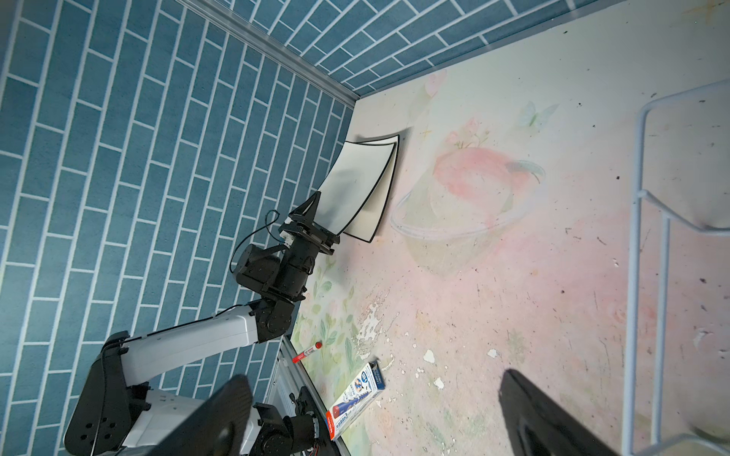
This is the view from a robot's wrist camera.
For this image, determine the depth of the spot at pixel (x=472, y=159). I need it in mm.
about 398 millimeters

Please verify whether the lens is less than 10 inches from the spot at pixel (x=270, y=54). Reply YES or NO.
NO

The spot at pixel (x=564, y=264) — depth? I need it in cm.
about 28.2 centimeters

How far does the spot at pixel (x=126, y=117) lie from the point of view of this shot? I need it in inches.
about 21.1 inches

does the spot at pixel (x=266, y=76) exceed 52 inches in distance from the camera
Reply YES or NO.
NO

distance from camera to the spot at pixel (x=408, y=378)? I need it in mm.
about 414 millimeters

